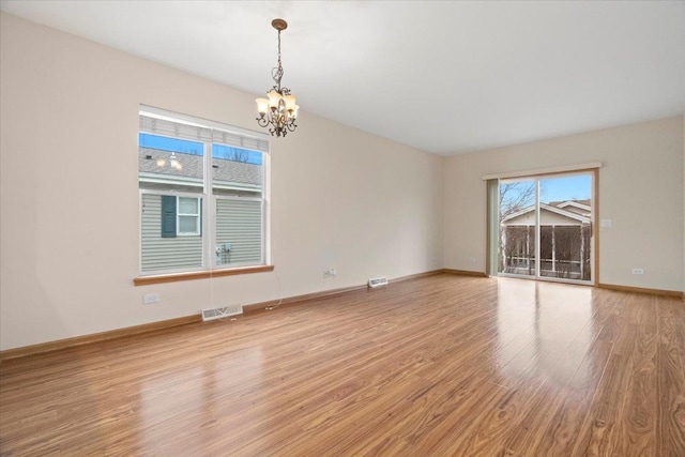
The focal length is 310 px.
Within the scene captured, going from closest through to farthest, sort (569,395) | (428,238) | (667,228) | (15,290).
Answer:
(569,395) < (15,290) < (667,228) < (428,238)

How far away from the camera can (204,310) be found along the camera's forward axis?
3793 millimetres

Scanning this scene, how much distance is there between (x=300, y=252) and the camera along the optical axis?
15.8 ft

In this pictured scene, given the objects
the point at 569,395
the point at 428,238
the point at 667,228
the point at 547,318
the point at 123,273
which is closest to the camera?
the point at 569,395

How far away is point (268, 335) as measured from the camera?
10.6 feet

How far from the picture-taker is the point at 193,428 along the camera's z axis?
1704 mm

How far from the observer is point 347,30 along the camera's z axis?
2.92 meters

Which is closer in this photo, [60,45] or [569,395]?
[569,395]

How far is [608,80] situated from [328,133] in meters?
3.89

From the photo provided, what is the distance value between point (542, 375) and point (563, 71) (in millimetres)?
3454

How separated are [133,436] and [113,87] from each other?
3.30 m

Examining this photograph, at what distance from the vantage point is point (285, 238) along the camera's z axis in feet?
15.2

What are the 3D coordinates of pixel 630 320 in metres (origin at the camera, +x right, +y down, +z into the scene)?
(3.50, 1.12, 3.71)

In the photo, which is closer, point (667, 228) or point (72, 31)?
point (72, 31)

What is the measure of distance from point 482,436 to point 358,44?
11.2 feet

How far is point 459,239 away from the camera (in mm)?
7762

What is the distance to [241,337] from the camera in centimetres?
318

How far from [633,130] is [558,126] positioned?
1251 millimetres

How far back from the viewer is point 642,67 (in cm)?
355

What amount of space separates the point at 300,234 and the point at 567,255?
5577 mm

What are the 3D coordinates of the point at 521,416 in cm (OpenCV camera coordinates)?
(106, 111, 181)

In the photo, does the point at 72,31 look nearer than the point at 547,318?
Yes

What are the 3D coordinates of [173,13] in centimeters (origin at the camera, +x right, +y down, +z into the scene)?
(-149, -190, 270)
